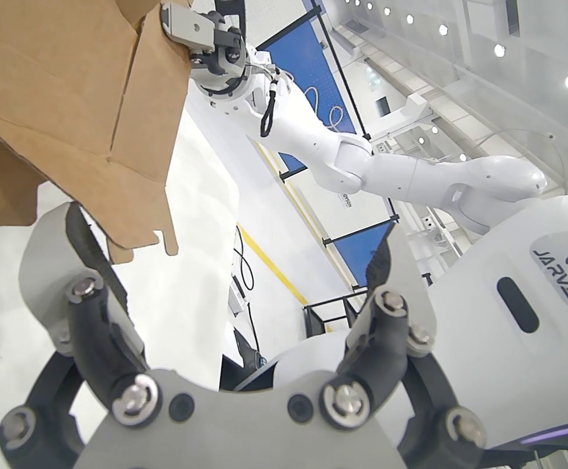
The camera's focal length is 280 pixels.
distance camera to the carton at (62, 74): 0.10 m
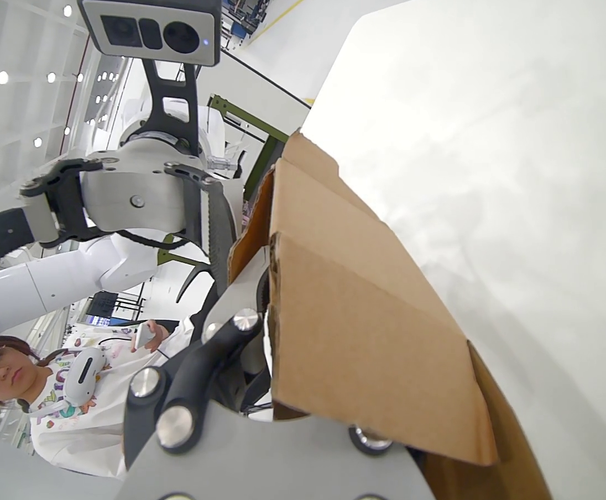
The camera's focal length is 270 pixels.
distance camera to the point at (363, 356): 0.07 m
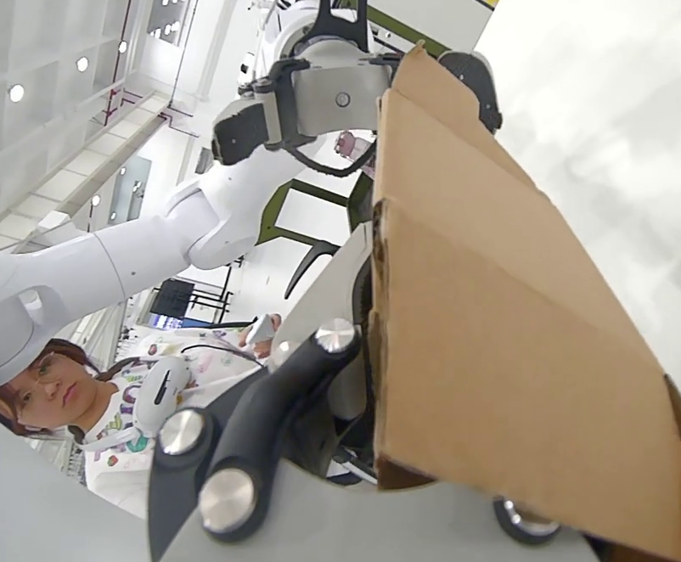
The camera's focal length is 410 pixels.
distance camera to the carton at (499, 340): 0.07 m
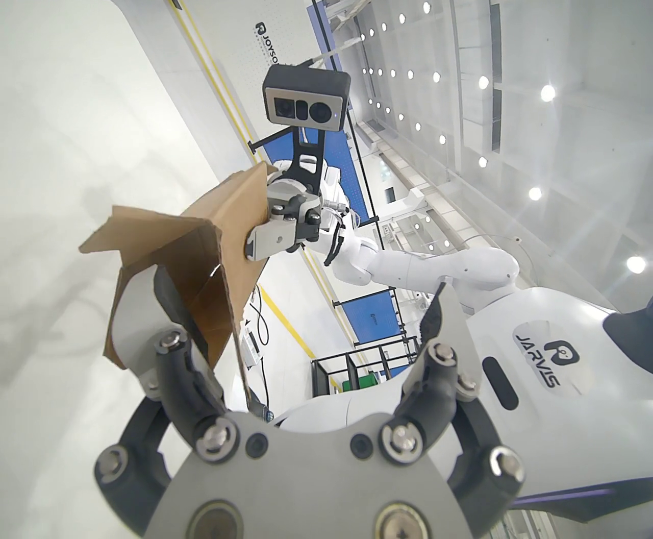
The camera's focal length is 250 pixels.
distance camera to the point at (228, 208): 0.12 m
